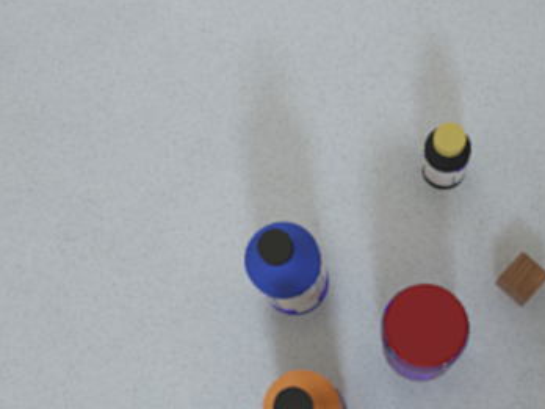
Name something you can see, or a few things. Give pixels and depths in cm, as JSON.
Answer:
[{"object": "jar", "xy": [423, 331], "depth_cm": 69.0}, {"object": "block", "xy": [522, 279], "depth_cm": 79.7}]

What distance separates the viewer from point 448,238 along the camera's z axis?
853mm

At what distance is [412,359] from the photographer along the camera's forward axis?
2.247ft

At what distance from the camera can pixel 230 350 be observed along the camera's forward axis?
0.853 meters

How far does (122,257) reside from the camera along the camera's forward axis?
0.895 meters

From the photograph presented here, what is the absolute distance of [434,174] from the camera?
83.0 centimetres
